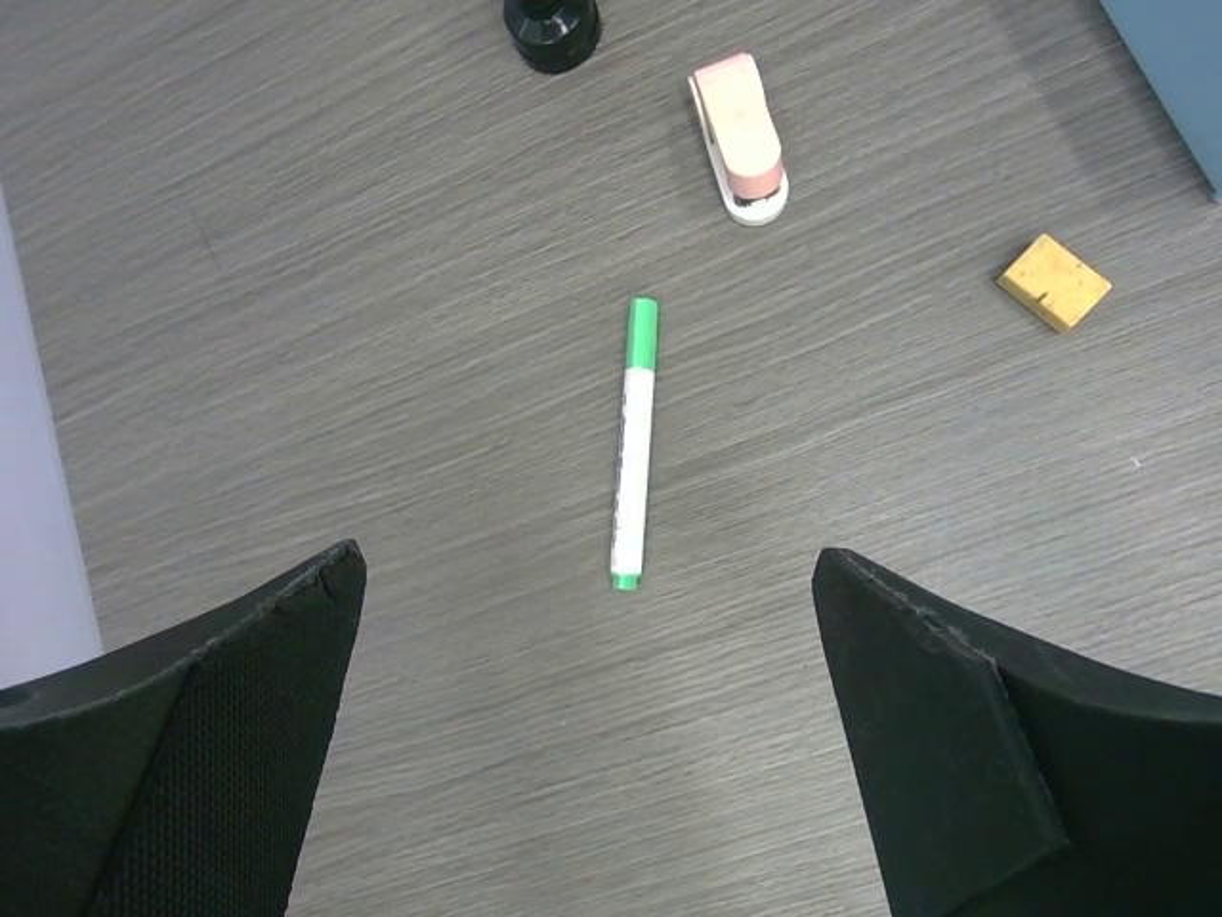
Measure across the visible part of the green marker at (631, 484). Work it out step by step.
True span: about 12.2 cm
Opposite edges: (625, 589), (644, 298)
Span in the image = sqrt((644 - 625)^2 + (589 - 298)^2) = 292 px
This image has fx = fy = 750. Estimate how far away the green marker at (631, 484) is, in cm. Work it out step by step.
Distance from the camera = focal length * true span / span in the image = 750 * 12.2 / 292 = 31.3 cm
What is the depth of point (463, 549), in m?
0.336
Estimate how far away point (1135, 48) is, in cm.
28.5
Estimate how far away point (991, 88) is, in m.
0.302
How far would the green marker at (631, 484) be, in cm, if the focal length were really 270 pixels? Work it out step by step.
Distance from the camera = focal length * true span / span in the image = 270 * 12.2 / 292 = 11.3 cm
